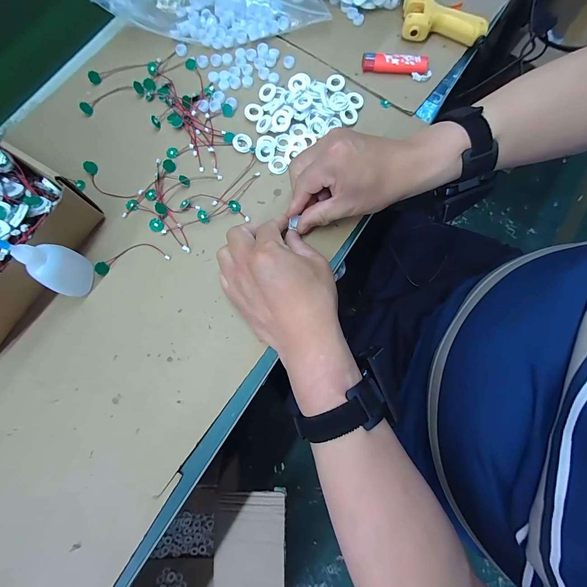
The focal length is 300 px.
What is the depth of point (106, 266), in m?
0.325
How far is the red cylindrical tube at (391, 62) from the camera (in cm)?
38.3
